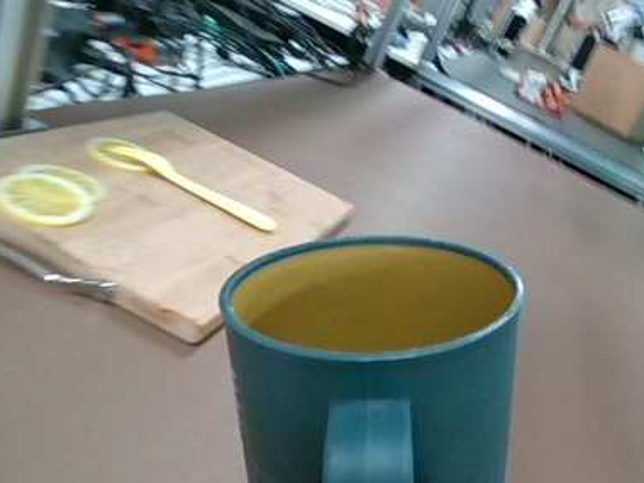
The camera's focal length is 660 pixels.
In the real scene, the spot at pixel (249,34) and the spot at pixel (417,65) are separated by 107.2cm, point to point.
The camera sees the spot at pixel (526,463) at a depth of 44.8cm.
The range offset of the spot at pixel (417,65) beyond the spot at pixel (295,48) is 76.1cm.
From the lens, the spot at pixel (431,253) is about 19.0cm away.
The camera depth at the spot at pixel (348,404) is 13.2cm.
The segment joining the spot at pixel (295,48) and the spot at pixel (526,463) has a length of 119.6cm.
The offset in depth of the spot at pixel (249,34) relative to the spot at pixel (373,322) is 109.2cm.
